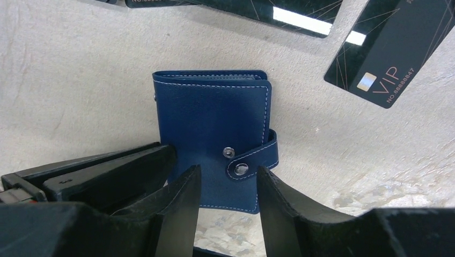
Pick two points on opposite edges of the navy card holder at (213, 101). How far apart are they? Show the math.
Physical size ≈ 10.5 cm
Edge pixels: (212, 71), (223, 209)
Size in the image = sqrt((223 - 212)^2 + (209 - 71)^2) = 138 px
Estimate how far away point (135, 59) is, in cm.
15.4
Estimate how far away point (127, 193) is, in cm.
13.7
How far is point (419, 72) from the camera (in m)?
0.150
